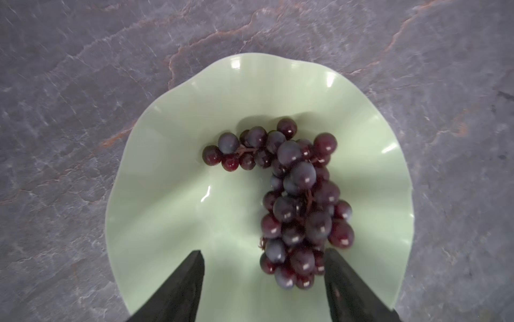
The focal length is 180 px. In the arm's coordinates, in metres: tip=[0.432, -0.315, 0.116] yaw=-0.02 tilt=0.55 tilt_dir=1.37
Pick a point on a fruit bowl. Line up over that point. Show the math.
Fruit bowl: at (181, 206)
Where the gripper would land: (247, 218)
Gap right in the picture ≈ -0.060 m
Gap up in the picture ≈ 0.017 m
Picture right, in the arm's axes = (cos(yaw), sin(yaw)) = (cos(-0.02), sin(-0.02)) = (1.000, -0.020)
Picture up, in the arm's axes = (-sin(yaw), cos(yaw)) = (0.020, 1.000)
Move = gap right × picture right + gap up × picture up = -0.060 × (1.000, -0.020) + 0.017 × (0.020, 1.000) = (-0.060, 0.018) m
New position = tip + move = (0.432, -0.315) + (-0.060, 0.018) = (0.372, -0.297) m
Distance to move = √((-0.060)² + 0.018²) = 0.063 m
Lined up before moving (within 0.02 m)? 0.063 ≥ 0.02, so no
